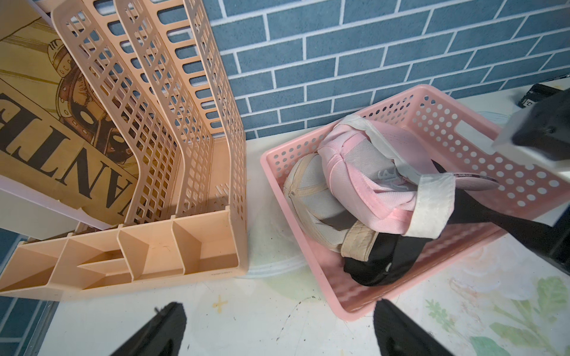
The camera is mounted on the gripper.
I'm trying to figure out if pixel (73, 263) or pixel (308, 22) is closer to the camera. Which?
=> pixel (73, 263)
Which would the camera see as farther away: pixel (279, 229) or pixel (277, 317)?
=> pixel (279, 229)
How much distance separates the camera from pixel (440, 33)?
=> roughly 14.6 inches
